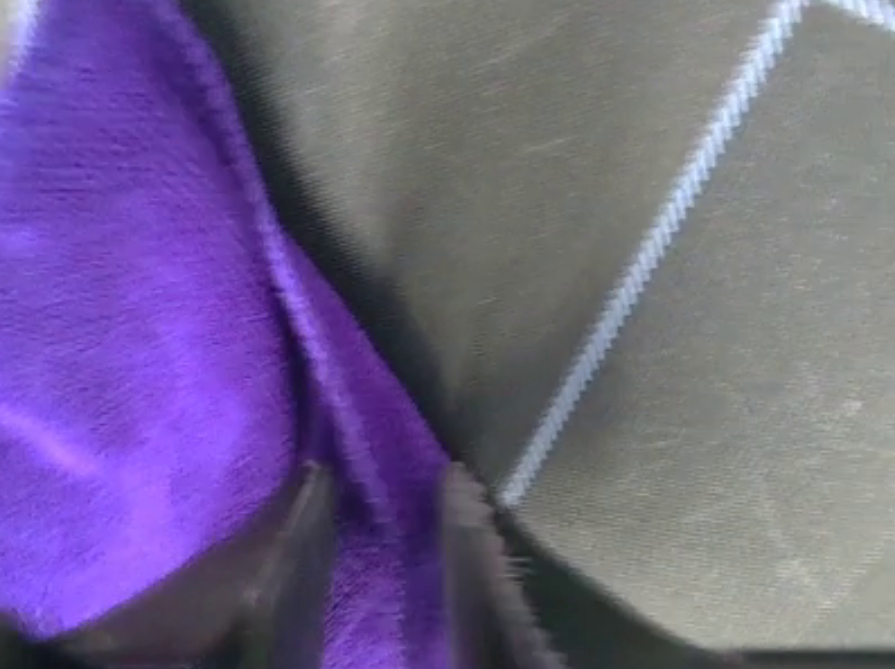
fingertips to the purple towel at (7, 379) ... 65mm
